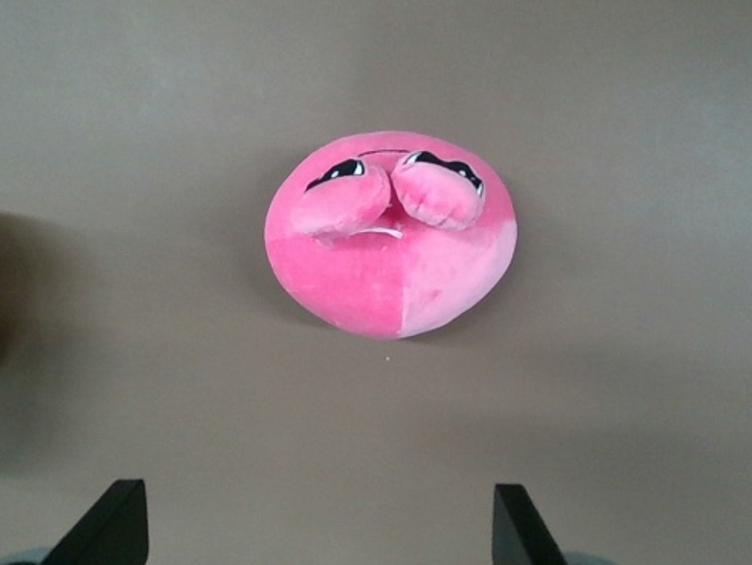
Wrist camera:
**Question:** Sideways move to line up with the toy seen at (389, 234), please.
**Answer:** 2.8 cm right, approximately.

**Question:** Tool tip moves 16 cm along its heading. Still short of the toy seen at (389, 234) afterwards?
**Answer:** yep

